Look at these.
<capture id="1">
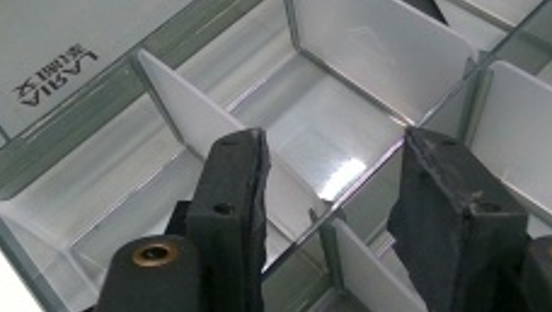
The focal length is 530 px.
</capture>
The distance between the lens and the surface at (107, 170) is 16.1 cm.
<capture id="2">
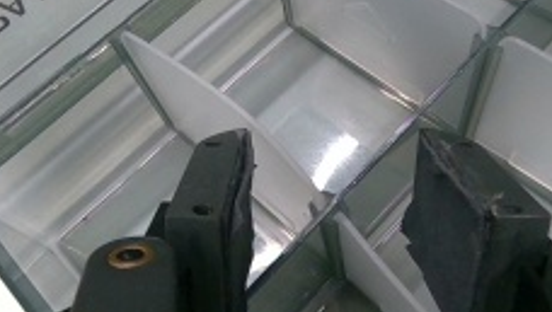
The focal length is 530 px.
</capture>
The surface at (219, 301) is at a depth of 6.8 cm.
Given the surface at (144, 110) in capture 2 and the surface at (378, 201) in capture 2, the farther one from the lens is the surface at (144, 110) in capture 2.
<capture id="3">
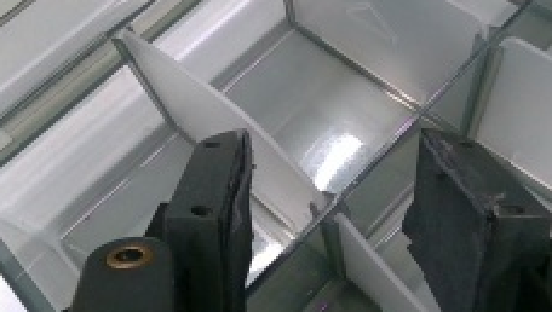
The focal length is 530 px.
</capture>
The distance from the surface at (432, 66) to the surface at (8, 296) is 12.4 cm.
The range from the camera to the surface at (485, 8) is 15.7 cm.
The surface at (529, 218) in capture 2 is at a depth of 6.2 cm.
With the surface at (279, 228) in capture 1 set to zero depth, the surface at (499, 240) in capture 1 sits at -5.8 cm.
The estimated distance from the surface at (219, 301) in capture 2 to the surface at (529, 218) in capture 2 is 4.0 cm.
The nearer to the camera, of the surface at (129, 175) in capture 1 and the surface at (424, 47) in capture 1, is the surface at (424, 47) in capture 1.
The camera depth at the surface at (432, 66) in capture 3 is 12.4 cm.
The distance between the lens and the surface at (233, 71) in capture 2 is 16.1 cm.
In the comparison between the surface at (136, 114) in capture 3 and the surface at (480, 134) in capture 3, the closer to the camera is the surface at (480, 134) in capture 3.
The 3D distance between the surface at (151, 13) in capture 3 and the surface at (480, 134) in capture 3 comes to 8.4 cm.
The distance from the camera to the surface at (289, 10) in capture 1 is 15.6 cm.
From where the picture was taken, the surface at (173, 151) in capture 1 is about 16.1 cm away.
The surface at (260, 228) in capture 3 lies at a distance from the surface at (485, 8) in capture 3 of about 9.4 cm.
